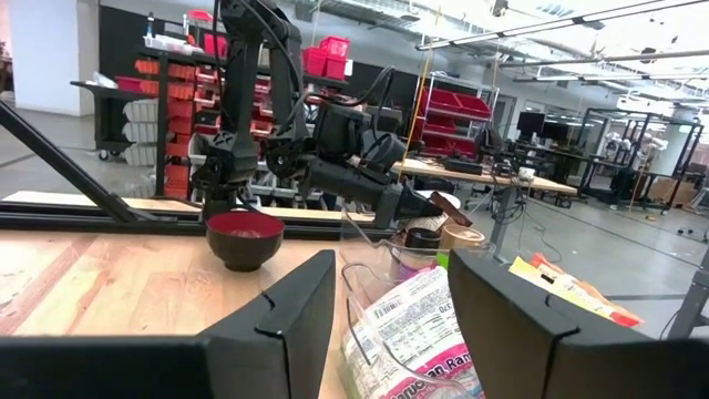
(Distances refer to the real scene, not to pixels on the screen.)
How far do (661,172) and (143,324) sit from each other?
23.378 ft

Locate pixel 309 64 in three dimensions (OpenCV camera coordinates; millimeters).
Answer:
(-305, -880, 2301)

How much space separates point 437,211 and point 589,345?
1.622 feet

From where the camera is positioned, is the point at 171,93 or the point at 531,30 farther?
the point at 531,30

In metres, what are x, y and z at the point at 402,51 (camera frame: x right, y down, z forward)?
(0.684, -2.236, 5.323)

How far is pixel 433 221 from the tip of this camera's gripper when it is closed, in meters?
0.443

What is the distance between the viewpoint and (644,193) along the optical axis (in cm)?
560.3

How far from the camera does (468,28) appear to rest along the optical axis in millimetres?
5218

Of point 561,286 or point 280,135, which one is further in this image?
point 280,135

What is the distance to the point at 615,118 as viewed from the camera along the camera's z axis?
17.787 feet

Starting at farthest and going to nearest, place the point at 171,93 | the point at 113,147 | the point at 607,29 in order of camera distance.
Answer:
the point at 607,29 > the point at 113,147 > the point at 171,93

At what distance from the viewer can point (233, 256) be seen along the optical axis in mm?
502

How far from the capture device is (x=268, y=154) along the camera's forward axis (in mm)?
532

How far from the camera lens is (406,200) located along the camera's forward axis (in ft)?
1.734

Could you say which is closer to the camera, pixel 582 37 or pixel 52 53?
pixel 52 53

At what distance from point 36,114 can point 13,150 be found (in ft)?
4.421

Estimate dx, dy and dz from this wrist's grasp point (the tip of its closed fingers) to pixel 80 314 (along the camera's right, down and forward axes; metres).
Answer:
(-0.310, 0.104, 0.274)

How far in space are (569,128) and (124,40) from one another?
5728 mm

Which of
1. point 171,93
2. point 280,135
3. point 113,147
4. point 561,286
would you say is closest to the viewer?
point 561,286

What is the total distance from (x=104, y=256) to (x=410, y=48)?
5485 mm

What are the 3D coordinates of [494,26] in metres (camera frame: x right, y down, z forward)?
(1.952, -2.482, 5.026)

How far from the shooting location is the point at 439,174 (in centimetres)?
244.4

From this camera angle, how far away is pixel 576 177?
566.3 centimetres

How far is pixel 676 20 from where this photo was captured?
4881 mm

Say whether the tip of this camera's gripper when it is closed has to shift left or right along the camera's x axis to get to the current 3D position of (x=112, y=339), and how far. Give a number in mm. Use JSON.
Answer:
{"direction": "left", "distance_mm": 35}

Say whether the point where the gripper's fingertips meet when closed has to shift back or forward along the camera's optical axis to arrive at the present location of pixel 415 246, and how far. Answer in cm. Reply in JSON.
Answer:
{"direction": "forward", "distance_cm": 35.1}

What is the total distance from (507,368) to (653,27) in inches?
269.65
